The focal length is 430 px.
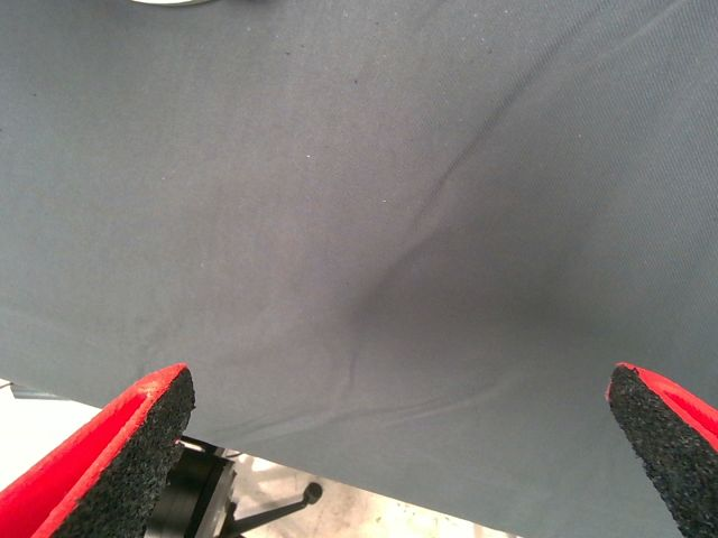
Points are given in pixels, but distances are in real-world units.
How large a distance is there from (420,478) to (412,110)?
219 mm

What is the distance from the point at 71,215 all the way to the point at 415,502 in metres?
0.265

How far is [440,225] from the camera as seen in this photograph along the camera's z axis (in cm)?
20.5

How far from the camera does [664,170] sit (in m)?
0.188

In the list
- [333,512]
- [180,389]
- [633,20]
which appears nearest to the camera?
[180,389]

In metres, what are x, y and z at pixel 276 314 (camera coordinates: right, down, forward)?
(-0.046, 0.020, 0.231)

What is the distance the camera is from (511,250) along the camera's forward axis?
0.682 feet

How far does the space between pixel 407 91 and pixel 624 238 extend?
0.122 metres

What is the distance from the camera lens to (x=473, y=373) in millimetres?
238

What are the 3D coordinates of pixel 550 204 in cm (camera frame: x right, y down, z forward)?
(8.6, -3.3, 19.8)

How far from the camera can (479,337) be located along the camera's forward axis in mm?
229

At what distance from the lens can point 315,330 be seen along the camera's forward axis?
9.19 inches

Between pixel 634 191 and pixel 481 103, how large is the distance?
0.081 metres

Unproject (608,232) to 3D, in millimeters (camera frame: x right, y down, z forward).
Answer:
(115, -21, 201)

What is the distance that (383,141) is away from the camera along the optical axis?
7.53 inches

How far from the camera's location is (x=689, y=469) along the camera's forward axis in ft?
0.242

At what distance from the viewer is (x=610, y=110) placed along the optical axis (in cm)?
18.0

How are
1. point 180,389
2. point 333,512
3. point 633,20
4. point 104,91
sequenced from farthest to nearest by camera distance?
point 333,512 > point 104,91 > point 633,20 > point 180,389

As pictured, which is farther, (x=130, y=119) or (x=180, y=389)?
(x=130, y=119)

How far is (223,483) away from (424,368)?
1.481 ft

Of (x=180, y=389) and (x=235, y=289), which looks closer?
(x=180, y=389)

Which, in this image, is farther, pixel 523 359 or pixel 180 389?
pixel 523 359

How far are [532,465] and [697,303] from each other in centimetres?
13.1
